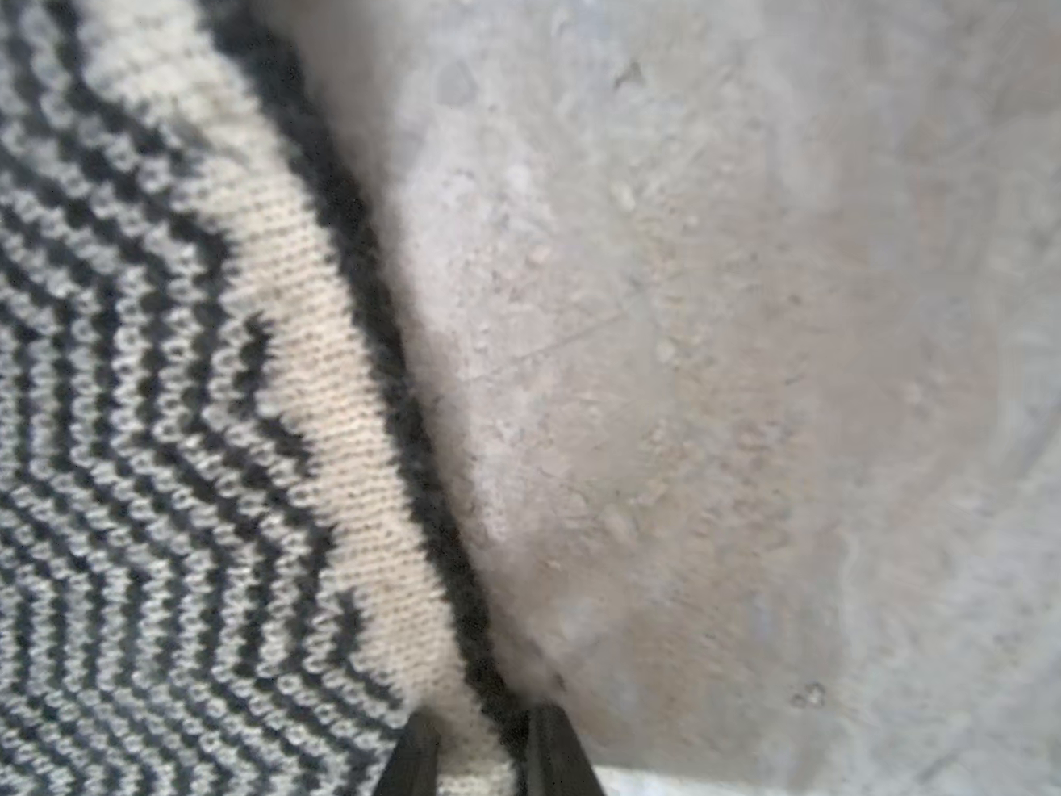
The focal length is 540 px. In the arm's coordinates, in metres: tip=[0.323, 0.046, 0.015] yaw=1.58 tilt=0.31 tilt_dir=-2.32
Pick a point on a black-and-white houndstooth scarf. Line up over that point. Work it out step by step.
Black-and-white houndstooth scarf: pixel (106, 600)
Going straight down, the gripper lands at: (489, 727)
Gap right in the image: about -0.067 m
Gap up in the image: about 0.020 m
Image right, in the arm's axes = (cos(yaw), sin(yaw)) = (cos(1.58), sin(1.58)) = (-0.009, 1.000)
Image up, in the arm's axes = (-sin(yaw), cos(yaw)) = (-1.000, -0.009)
Move = gap right * image right + gap up * image up = -0.067 * (-0.009, 1.000) + 0.020 * (-1.000, -0.009) = (-0.019, -0.067) m
Target = tip + move = (0.323, 0.046) + (-0.019, -0.067) = (0.304, -0.021) m
Length of the move = sqrt((-0.019)^2 + (-0.067)^2) = 0.070 m
Already lined up (within 0.02 m)? 0.070 >= 0.02, so no
